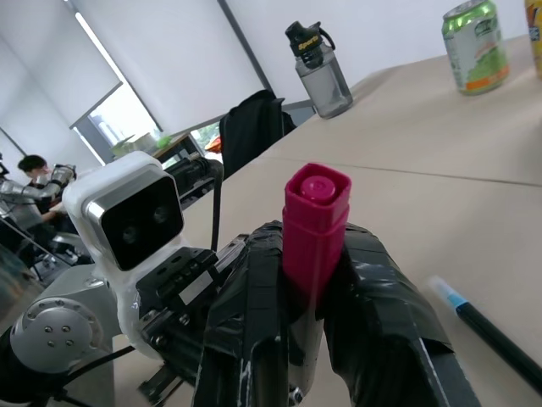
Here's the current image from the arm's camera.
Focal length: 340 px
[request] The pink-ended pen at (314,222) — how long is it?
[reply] 2.7 cm
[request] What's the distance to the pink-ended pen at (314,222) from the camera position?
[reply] 6.0 cm
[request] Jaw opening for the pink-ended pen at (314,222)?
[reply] 1.2 cm
